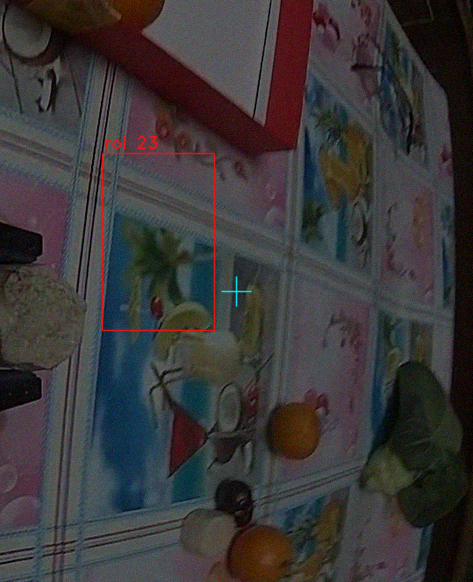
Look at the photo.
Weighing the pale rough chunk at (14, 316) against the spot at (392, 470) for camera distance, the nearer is the pale rough chunk at (14, 316).
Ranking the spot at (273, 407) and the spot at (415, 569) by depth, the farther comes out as the spot at (415, 569).
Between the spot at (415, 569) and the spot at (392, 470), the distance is 20.0 cm.
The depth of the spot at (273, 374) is 30.5 cm.
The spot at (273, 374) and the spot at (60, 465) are 14.9 cm apart.
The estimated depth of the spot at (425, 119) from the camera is 57.8 cm.
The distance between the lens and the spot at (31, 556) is 17.0 cm.
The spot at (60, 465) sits 18.4 cm from the camera.
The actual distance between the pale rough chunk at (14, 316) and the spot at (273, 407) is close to 21.8 cm.
